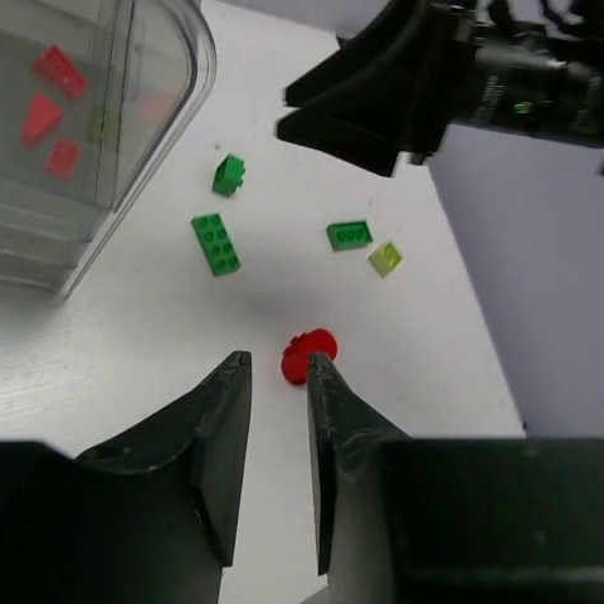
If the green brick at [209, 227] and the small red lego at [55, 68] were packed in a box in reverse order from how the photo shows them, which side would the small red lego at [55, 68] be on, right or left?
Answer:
right
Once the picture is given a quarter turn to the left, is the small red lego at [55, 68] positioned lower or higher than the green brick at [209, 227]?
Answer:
lower
